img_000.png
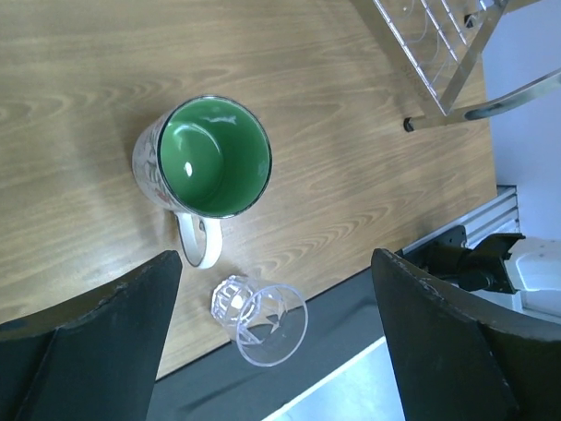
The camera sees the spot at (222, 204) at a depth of fourteen inches.
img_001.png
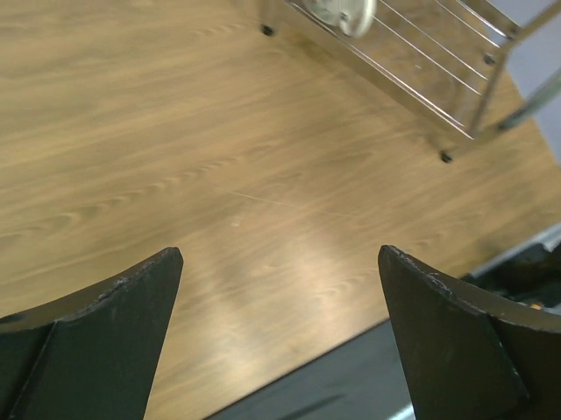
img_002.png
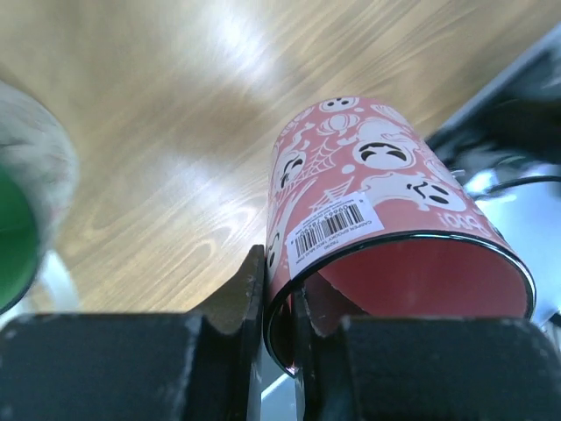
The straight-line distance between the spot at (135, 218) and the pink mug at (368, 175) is eight inches.
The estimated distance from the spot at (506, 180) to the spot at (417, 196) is fifteen inches.
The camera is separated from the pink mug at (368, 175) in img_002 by four inches.
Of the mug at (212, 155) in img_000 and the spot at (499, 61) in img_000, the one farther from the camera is the spot at (499, 61) in img_000.
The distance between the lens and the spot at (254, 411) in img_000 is eighteen inches.
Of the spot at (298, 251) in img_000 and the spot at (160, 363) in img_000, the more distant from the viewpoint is the spot at (298, 251) in img_000.
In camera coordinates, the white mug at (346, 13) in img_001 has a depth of twenty inches.
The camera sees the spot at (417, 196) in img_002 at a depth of four inches.
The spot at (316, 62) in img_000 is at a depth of nineteen inches.
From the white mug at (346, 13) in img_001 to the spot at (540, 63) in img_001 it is eighteen inches.
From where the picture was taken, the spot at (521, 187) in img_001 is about twenty-five inches away.
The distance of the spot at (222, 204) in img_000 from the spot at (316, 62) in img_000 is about ten inches.
